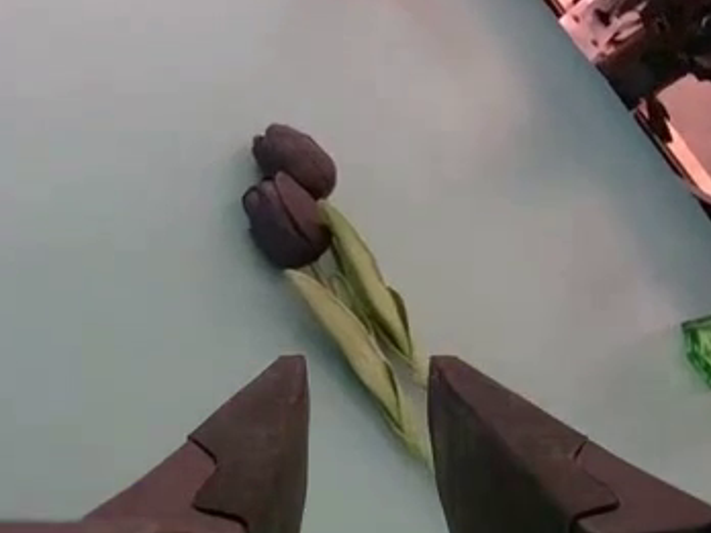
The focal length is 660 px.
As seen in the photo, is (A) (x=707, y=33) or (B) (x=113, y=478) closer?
(B) (x=113, y=478)

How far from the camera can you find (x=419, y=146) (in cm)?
44.1

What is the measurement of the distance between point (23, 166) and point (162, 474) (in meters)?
0.233

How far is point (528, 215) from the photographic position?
1.598 ft

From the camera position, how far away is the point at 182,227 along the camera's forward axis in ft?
0.965

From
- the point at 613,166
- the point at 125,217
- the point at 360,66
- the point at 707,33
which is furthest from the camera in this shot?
the point at 613,166

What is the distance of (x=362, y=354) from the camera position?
1.024 feet

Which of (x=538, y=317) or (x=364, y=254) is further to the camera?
(x=538, y=317)

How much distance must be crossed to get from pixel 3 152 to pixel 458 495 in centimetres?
23.9

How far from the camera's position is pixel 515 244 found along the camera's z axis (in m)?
0.462

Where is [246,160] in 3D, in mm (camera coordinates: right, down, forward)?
(-56, -54, 337)

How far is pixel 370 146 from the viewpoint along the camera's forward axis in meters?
0.408

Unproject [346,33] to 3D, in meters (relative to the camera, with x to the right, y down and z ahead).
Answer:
(-0.007, -0.155, 0.442)

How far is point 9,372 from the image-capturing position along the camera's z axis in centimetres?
22.2

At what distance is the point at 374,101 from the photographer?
430 mm

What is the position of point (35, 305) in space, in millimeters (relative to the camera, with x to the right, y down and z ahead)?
(-119, 14, 238)

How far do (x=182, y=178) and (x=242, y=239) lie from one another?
0.130ft

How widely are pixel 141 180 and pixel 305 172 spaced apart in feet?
0.255

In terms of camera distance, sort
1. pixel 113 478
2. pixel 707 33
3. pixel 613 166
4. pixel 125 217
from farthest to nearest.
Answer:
pixel 613 166
pixel 707 33
pixel 125 217
pixel 113 478

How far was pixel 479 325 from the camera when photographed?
399 mm

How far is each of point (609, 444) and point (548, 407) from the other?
59mm

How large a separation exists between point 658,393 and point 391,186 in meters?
0.263
